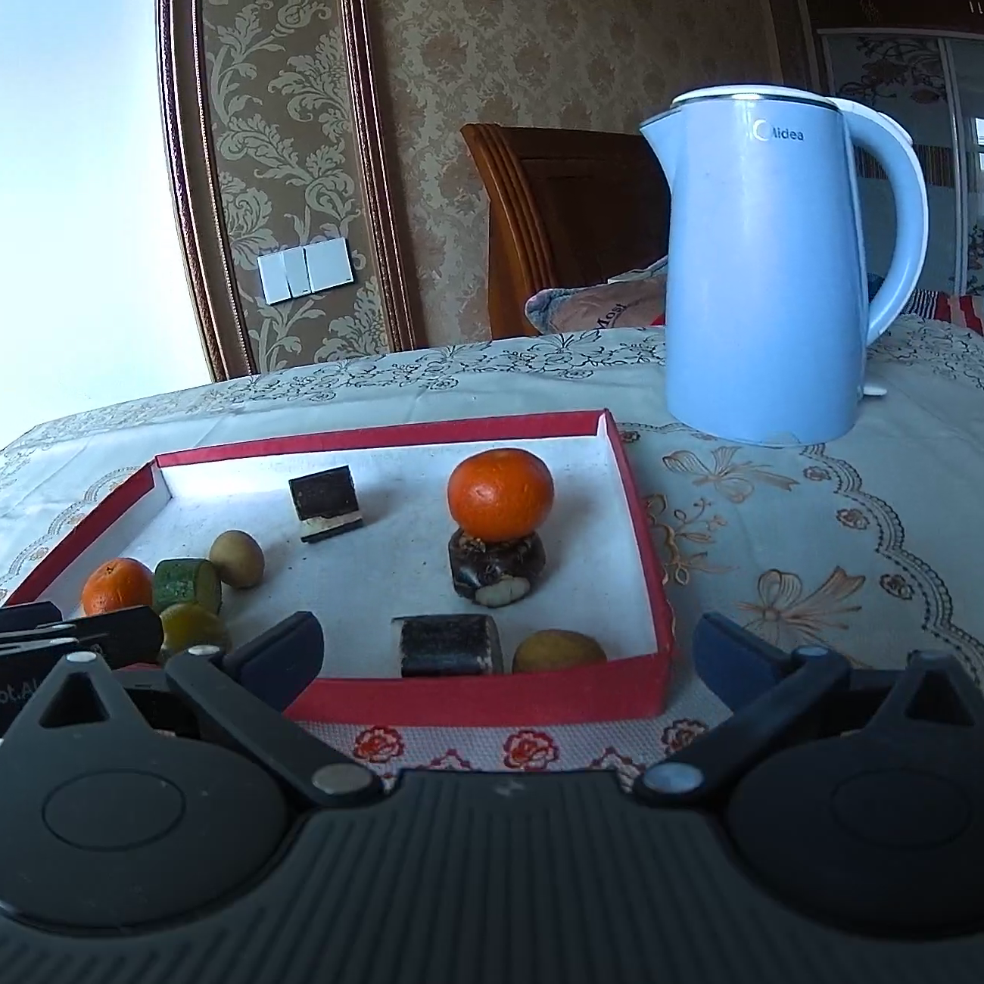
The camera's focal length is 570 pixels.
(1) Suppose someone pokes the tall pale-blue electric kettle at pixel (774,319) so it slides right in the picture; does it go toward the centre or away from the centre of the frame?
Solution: away from the centre
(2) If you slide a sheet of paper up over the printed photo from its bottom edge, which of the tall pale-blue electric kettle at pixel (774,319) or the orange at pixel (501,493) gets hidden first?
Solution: the orange
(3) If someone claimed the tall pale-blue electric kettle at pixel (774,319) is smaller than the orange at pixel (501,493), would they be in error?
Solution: yes
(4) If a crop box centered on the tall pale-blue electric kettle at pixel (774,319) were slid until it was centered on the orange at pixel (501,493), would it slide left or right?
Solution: left
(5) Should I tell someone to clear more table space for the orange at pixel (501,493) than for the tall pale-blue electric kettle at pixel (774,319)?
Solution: no
